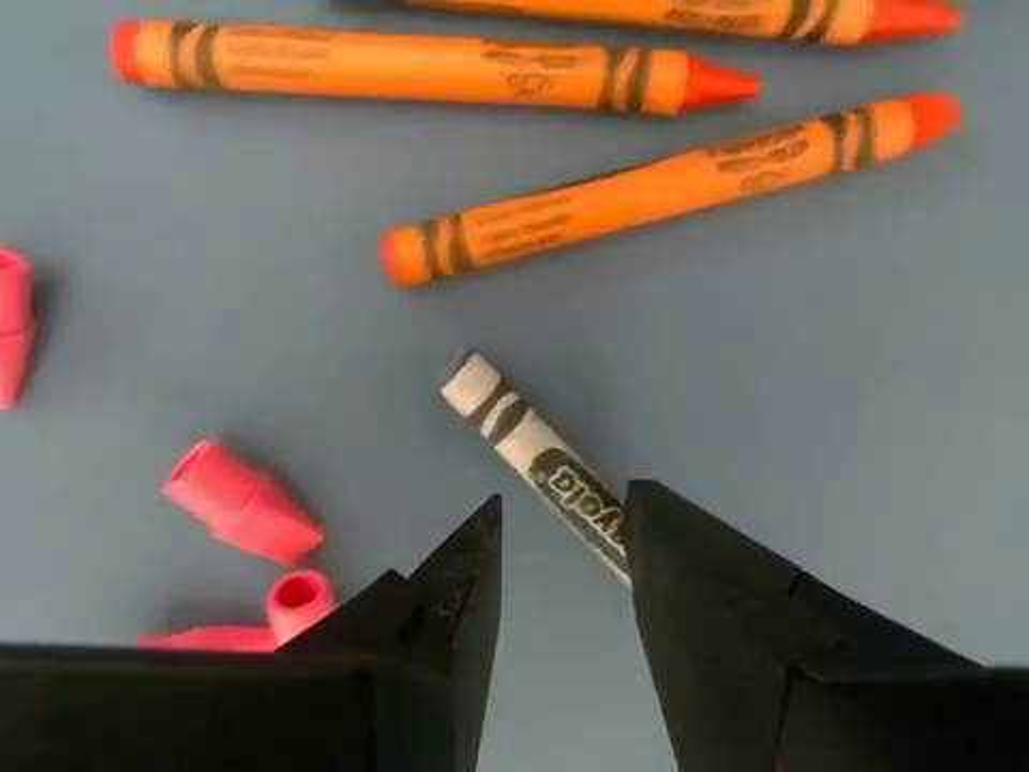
Prompt: Give the depth of the grey crayon relative to the camera. Answer in centimetres. Tell me briefly.
Response: Approximately 11.2 centimetres.

Prompt: Whats the length of the orange crayons
Answer in centimetres. Tell me briefly.
Response: Roughly 9.2 centimetres.

